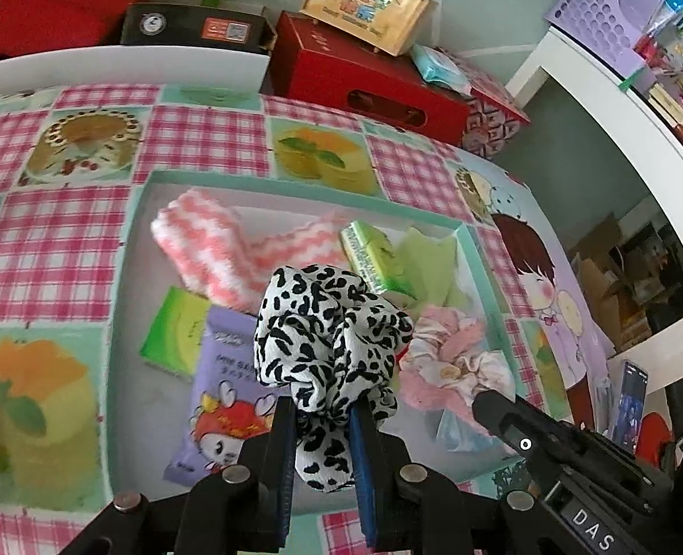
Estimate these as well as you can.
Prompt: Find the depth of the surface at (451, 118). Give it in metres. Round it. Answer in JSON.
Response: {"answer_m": 0.57}

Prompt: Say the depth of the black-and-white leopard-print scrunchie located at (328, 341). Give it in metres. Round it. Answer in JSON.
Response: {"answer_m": 0.12}

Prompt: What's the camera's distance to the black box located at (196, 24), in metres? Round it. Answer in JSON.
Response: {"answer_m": 0.33}

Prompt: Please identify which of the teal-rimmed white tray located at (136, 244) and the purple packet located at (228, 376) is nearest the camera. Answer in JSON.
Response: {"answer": "purple packet"}

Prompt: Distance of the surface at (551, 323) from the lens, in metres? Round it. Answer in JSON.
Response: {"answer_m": 0.36}

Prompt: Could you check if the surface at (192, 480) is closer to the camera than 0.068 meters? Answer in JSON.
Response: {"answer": false}

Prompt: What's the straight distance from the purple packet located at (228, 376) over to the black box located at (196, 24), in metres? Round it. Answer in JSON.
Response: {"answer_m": 0.42}

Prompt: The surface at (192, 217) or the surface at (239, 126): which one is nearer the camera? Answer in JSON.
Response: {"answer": "surface at (192, 217)"}

